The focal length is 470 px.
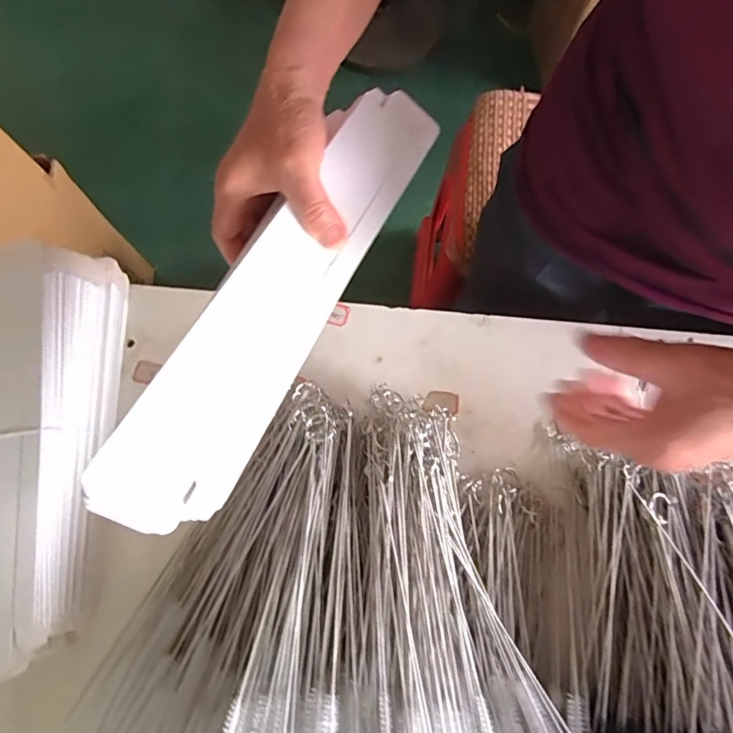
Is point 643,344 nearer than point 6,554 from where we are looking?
Yes

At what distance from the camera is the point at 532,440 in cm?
45.9

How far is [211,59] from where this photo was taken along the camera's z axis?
55.05 inches

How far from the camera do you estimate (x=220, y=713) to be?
0.324 metres

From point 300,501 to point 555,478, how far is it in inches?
9.50

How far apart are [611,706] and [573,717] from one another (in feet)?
0.103

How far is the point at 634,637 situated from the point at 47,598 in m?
0.467

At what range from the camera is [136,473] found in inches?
10.04

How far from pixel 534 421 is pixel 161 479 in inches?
13.67

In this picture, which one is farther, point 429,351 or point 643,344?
point 429,351

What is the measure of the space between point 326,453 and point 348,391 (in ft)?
0.256

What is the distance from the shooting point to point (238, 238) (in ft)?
1.215

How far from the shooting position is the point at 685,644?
1.160 feet

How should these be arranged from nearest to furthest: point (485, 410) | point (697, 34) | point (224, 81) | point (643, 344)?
1. point (697, 34)
2. point (643, 344)
3. point (485, 410)
4. point (224, 81)

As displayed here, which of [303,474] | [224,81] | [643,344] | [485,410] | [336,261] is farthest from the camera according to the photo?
[224,81]

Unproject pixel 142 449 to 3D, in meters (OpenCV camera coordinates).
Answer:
(-0.124, 0.046, 0.259)

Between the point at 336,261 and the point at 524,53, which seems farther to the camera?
the point at 524,53

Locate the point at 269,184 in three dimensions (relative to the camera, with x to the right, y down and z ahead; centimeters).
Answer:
(-6.9, -13.1, 33.5)

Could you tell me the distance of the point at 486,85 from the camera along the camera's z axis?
1.527 m

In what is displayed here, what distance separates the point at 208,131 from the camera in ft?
4.974

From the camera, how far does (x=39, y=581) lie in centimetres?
37.3

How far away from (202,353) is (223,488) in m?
0.082

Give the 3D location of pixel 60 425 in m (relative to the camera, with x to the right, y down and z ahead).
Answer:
(-0.275, 0.053, 0.420)
